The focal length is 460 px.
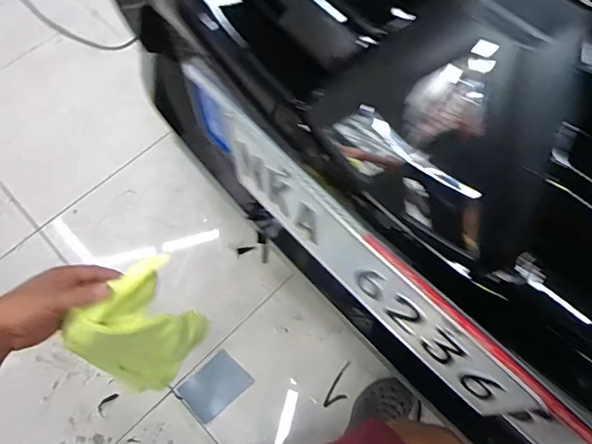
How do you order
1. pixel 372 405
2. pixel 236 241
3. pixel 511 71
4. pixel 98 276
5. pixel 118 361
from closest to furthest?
pixel 511 71 < pixel 98 276 < pixel 118 361 < pixel 372 405 < pixel 236 241

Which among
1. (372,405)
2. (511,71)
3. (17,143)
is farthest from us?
(17,143)

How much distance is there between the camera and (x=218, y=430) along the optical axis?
1.08 metres

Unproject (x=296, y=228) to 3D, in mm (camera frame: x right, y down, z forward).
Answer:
(1, 8, 541)

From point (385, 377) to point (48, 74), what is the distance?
148.4cm

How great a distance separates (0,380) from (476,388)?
1160 mm

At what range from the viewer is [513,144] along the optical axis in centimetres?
28.1

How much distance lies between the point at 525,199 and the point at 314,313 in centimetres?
92.1

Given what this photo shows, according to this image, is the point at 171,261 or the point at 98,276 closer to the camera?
the point at 98,276

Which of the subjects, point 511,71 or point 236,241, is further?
point 236,241

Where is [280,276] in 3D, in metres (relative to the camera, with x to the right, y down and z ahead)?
(-0.042, 0.143, 1.211)

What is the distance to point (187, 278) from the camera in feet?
4.13

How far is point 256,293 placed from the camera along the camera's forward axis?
3.981 feet

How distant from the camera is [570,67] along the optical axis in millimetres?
275

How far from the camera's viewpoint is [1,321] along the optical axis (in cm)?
48.0

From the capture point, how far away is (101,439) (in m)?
1.09

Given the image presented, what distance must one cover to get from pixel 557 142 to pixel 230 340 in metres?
1.01

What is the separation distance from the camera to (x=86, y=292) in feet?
1.71

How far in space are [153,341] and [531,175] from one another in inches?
20.18

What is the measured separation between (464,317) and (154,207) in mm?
1134

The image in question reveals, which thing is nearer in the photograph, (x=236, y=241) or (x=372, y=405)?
(x=372, y=405)

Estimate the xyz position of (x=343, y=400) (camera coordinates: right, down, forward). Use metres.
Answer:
(0.112, 0.422, 1.100)

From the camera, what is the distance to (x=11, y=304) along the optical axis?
494mm
